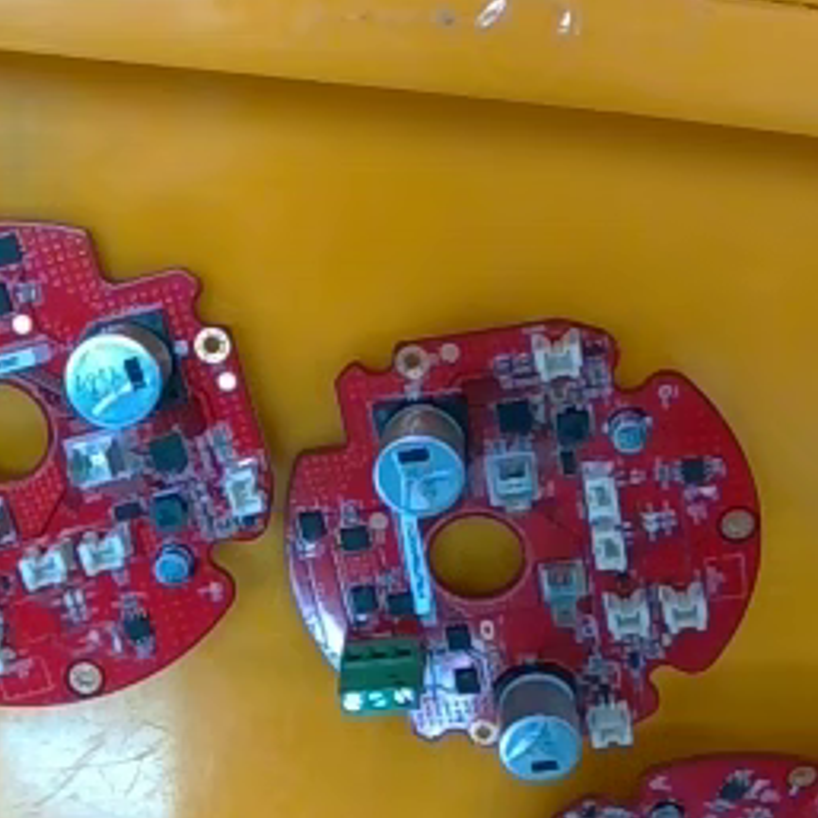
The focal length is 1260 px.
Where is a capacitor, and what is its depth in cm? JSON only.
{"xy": [122, 373], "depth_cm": 21.0}
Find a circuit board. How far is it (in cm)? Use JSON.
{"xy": [148, 431], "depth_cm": 22.8}
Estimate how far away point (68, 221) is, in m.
0.22
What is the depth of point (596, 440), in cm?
23.2
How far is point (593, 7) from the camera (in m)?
0.15
